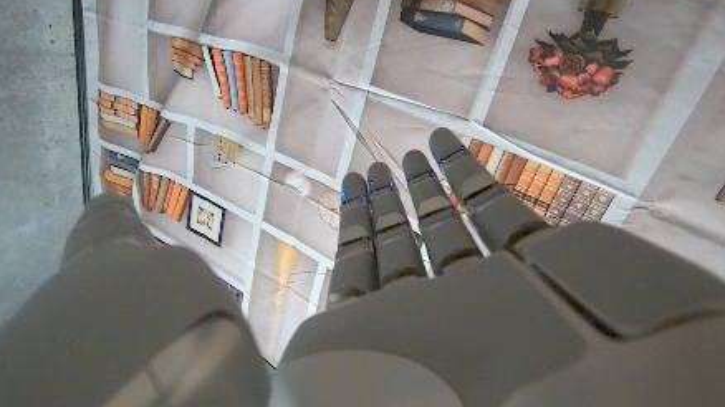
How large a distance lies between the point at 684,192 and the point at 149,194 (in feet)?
3.266

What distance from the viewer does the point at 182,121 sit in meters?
0.750

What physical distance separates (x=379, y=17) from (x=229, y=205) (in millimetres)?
468

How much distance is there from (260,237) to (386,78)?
0.399 meters

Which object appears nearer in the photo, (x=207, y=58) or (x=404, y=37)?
(x=404, y=37)

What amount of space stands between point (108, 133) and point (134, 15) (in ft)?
1.000

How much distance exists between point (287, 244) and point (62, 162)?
30.31 inches

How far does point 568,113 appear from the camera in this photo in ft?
1.473

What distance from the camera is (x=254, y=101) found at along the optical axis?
0.666m

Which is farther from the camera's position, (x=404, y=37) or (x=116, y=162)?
(x=116, y=162)

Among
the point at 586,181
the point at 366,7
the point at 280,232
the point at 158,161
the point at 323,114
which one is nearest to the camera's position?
the point at 586,181

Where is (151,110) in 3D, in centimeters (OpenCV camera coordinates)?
(-48.4, -19.7, 81.6)

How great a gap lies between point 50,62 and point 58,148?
22.4 cm

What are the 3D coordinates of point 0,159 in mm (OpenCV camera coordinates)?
(-889, -99, 866)

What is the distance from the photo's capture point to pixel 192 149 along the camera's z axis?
0.770 meters

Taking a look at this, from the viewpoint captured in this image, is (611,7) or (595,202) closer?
(611,7)

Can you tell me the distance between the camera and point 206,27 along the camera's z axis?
0.650m

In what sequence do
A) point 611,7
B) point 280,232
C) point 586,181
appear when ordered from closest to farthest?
point 611,7, point 586,181, point 280,232

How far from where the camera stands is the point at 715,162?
1.316ft

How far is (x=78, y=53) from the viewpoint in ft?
2.869

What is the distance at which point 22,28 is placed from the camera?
2.553ft

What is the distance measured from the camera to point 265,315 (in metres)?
0.812

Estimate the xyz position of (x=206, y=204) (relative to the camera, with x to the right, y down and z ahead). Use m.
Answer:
(-0.348, 0.001, 0.803)
